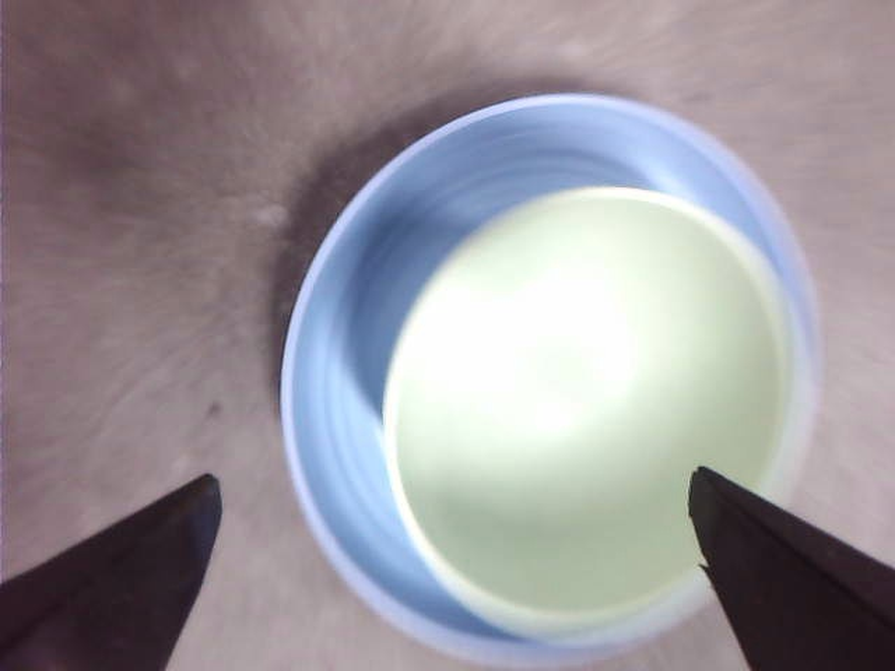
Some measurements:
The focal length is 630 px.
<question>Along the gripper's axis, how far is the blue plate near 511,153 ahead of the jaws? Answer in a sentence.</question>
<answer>The fingertips would come level with the blue plate near 511,153 after a forward move of 5.2 in.</answer>
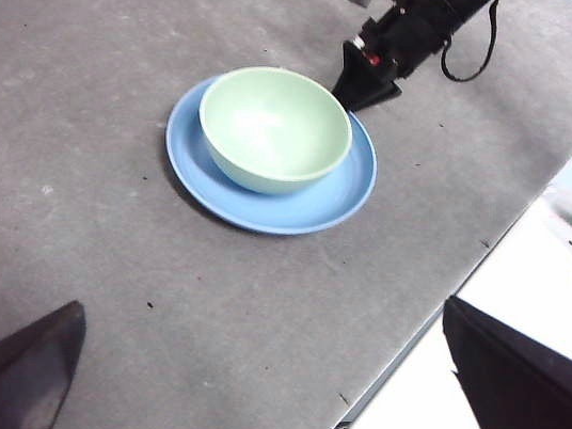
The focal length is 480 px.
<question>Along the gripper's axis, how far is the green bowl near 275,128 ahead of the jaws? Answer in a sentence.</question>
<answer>The fingertips would come level with the green bowl near 275,128 after a forward move of 14.7 in.</answer>
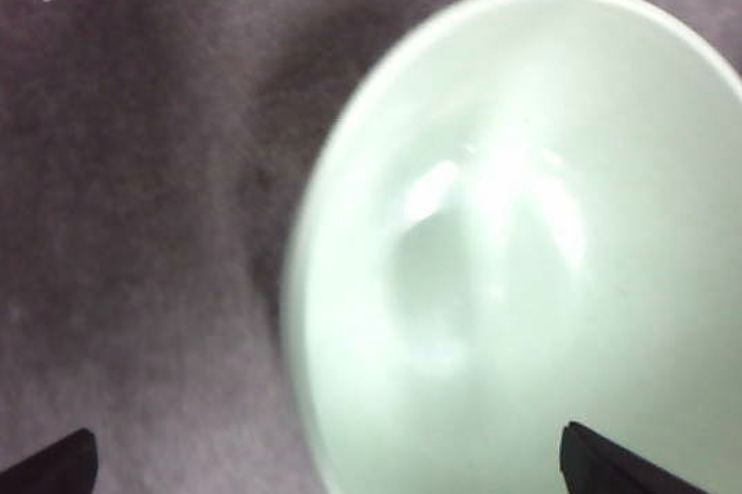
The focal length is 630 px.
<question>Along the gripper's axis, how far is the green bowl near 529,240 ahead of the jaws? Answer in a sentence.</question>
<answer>The fingertips would come level with the green bowl near 529,240 after a forward move of 3.0 in.</answer>
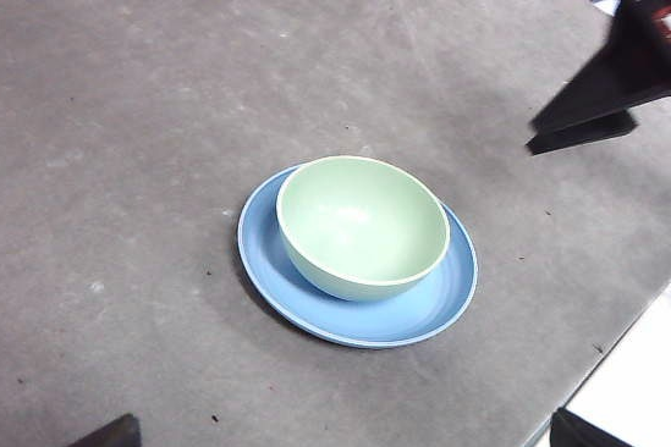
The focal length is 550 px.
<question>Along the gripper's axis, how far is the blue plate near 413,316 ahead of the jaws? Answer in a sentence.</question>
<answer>The fingertips would come level with the blue plate near 413,316 after a forward move of 11.8 in.</answer>
